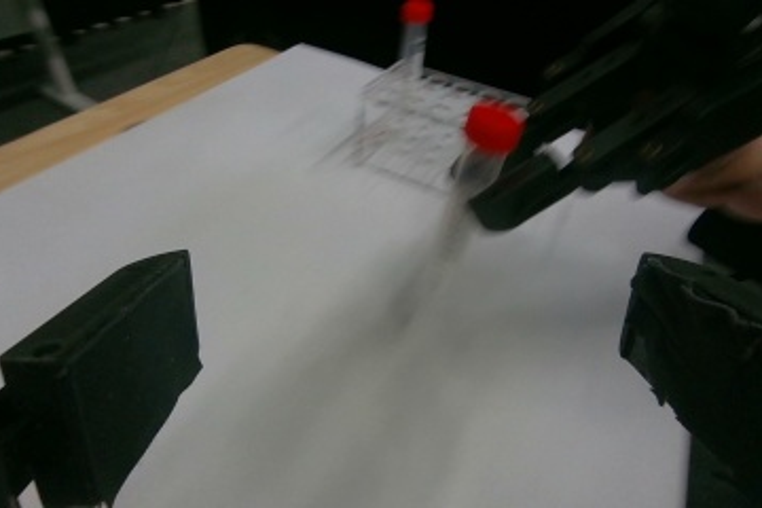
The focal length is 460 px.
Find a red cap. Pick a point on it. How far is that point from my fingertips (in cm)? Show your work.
Where the fingertips would meet: at (407, 263), depth ~ 11.2 cm
Red cap: at (496, 123), depth ~ 17.0 cm
Ahead = object depth - fingertip depth = 17.0 - 11.2 = 5.8 cm
Right of the fingertips ~ 3.8 cm
Down from the fingertips ~ -5.1 cm
Distance = sqrt(ahead**2 + right**2 + down**2) = sqrt(5.8**2 + 3.8**2 + (-5.1)**2) = 8.6 cm
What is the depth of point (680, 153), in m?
0.161
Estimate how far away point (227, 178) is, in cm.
39.6
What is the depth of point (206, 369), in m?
0.267
